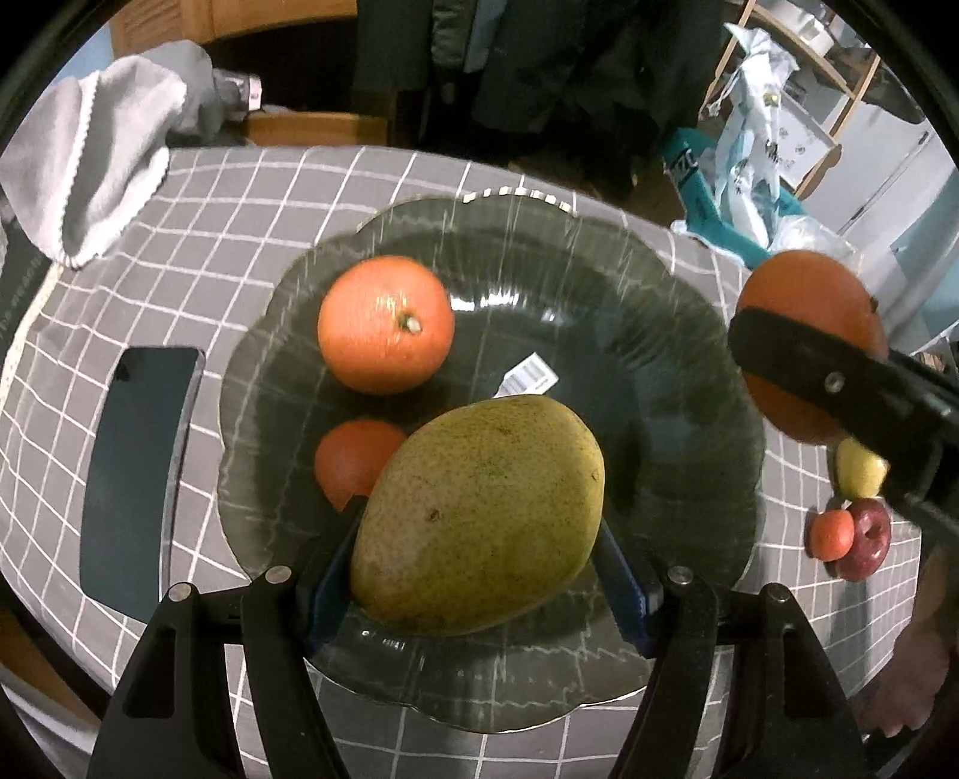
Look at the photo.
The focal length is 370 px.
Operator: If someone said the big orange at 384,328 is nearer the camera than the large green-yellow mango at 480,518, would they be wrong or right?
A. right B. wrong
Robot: B.
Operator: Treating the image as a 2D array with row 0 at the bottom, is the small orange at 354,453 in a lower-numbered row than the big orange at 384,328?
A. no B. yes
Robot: B.
